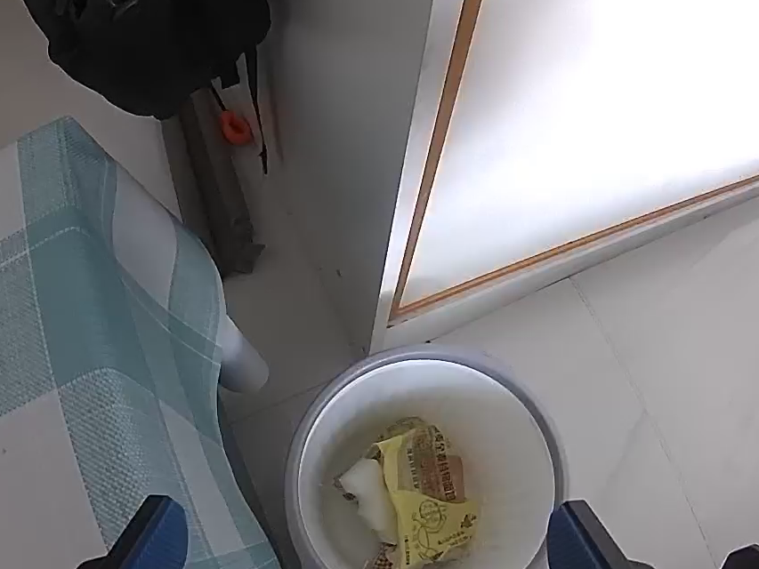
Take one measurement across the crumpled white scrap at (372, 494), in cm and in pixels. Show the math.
Physical span ≈ 6.9 cm
Edges: (352, 467), (394, 525)
Apparent span = √((394 − 352)² + (525 − 467)²) = 72 px
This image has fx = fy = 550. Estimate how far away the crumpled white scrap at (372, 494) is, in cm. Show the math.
Depth = focal length × physical span ÷ apparent span = 550 × 6.9 ÷ 72 = 52.7 cm
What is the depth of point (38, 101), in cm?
74.6
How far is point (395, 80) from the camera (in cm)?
23.9
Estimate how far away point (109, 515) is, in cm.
15.8
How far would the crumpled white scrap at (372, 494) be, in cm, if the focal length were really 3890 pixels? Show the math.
Depth = focal length × physical span ÷ apparent span = 3890 × 6.9 ÷ 72 = 372.8 cm
